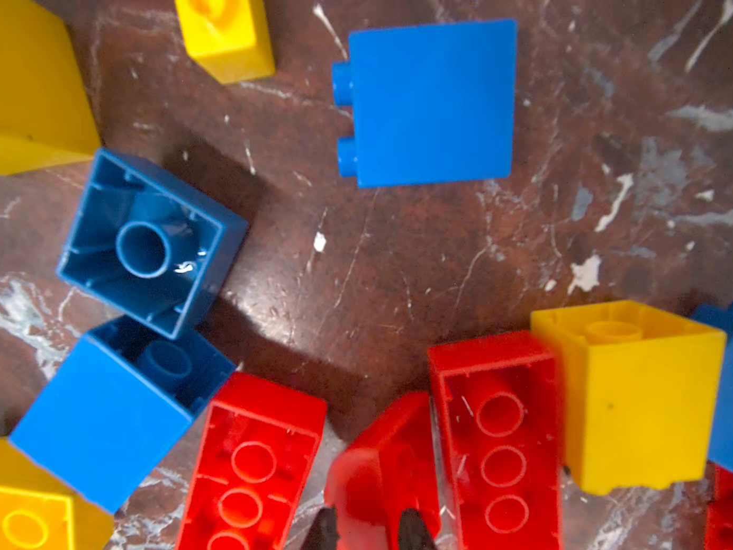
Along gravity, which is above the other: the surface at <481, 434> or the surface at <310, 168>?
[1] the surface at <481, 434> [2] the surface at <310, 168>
1
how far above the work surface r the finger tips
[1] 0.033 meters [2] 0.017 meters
1
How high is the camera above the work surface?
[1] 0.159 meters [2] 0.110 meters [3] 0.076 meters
2
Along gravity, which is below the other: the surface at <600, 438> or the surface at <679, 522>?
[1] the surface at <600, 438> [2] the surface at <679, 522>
2
